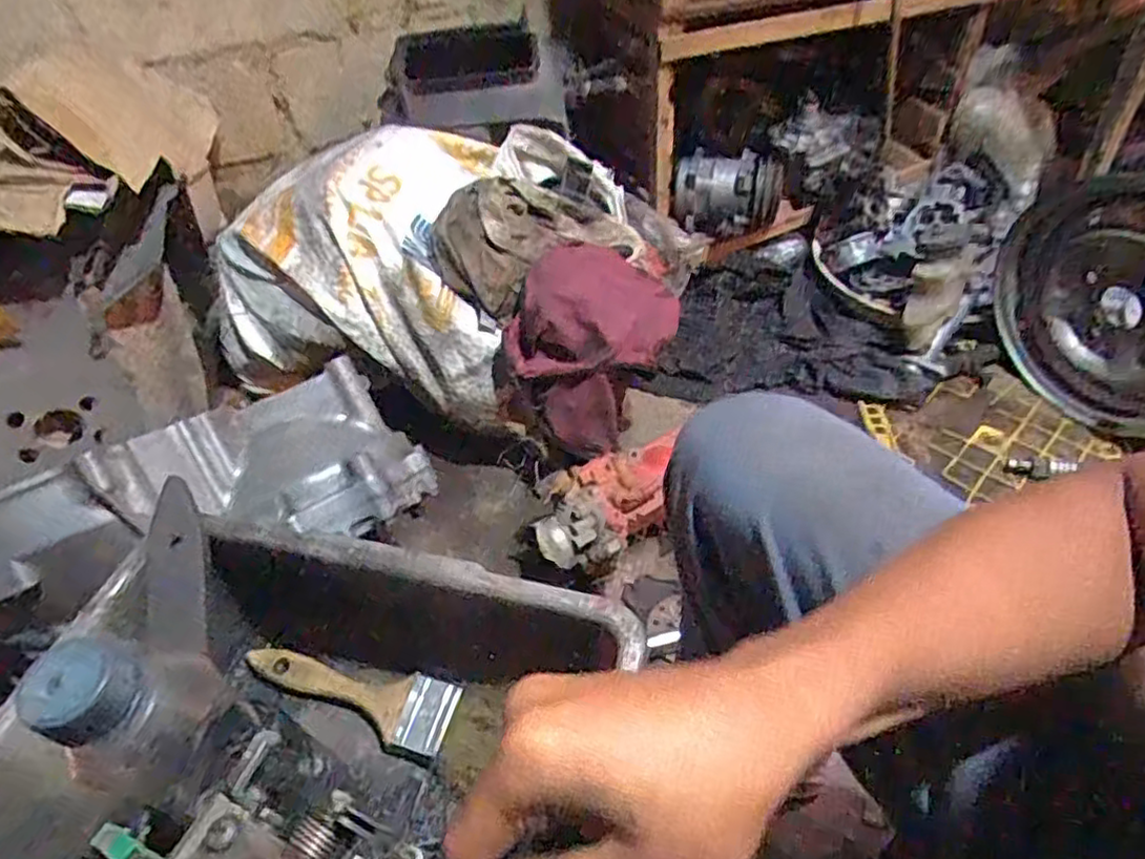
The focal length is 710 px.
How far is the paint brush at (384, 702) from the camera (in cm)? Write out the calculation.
Edges: (247, 664), (501, 710)
True span across the view ≈ 16.5 cm
Span in the image = √((501 - 247)² + (710 - 664)²) = 258 px
Depth = focal length × true span / span in the image = 710 × 16.5 / 258 = 45.4 cm
